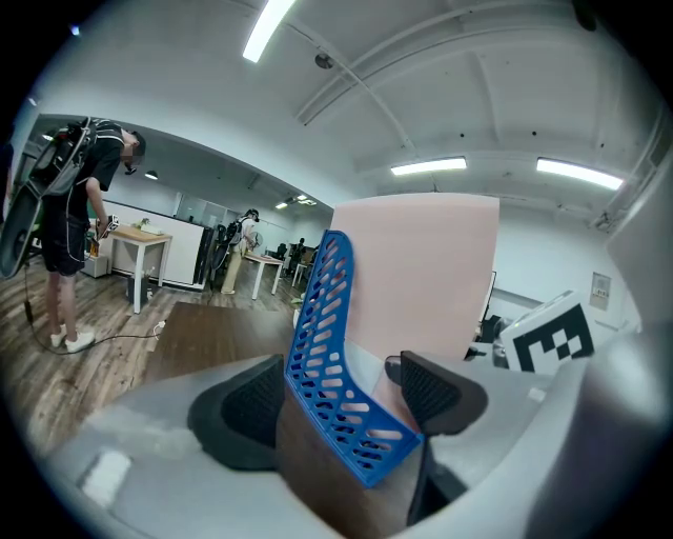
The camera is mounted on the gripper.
Let me know the depth of the surface at 279,333. (Unit: cm)
Answer: 46 cm.
Distance of the surface at 251,297 from camera < 100 cm? Answer yes or no.
Answer: No.
Is it the surface at 370,166 or the surface at 264,217 that's closer to the camera?
Answer: The surface at 370,166.
I want to know how far the surface at 429,252 is from the camera. (Unit: cm)
Answer: 16 cm.
The surface at 294,167 further away than the surface at 361,266? Answer yes or no.
Answer: Yes.
Now find how far the surface at 251,297 is from the surface at 279,333. (Unit: cm)
Answer: 253 cm.
